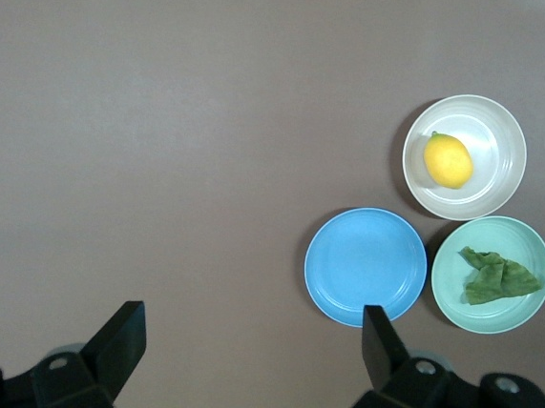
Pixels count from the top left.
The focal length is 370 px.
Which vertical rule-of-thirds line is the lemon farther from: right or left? left
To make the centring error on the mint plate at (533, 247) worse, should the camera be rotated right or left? left
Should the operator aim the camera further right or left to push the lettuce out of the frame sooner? left
